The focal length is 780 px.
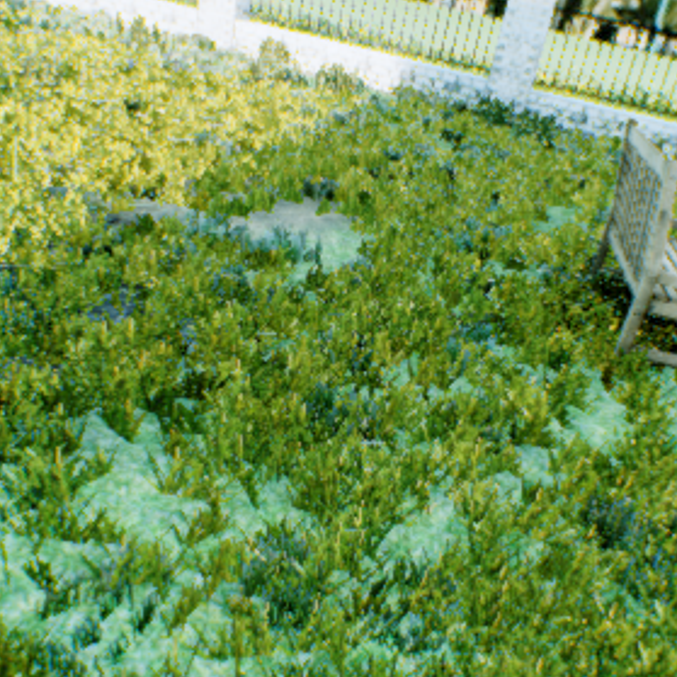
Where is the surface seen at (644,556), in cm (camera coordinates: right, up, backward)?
(130, -93, -324)

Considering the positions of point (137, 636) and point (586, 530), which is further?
point (586, 530)

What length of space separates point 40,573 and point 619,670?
204cm

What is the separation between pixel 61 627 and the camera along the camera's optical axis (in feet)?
8.59

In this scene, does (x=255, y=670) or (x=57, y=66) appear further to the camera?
(x=57, y=66)

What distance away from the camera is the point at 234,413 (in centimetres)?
380

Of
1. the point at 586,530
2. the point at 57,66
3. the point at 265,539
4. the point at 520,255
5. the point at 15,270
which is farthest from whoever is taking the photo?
the point at 57,66

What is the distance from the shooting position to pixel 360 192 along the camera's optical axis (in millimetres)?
7457

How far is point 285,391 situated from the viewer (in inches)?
163

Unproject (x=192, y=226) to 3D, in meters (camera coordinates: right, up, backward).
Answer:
(-1.07, 0.83, -5.85)

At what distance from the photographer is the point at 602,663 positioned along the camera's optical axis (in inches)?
113

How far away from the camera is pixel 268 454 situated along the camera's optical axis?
333 centimetres

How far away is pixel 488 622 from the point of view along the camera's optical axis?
115 inches

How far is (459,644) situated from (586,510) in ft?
3.32

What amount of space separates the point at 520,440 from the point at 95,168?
4.44 meters

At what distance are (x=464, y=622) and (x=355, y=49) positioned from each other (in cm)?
1298

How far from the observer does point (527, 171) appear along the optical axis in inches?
380

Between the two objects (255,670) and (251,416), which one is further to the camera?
(251,416)

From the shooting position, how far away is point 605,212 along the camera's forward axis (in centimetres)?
840

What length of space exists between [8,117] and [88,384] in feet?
15.8

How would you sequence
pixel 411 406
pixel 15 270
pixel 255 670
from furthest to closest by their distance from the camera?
pixel 15 270
pixel 411 406
pixel 255 670

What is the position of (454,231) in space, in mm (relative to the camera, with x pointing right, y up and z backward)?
(1057, 951, -6915)

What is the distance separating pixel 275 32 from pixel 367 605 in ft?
44.1
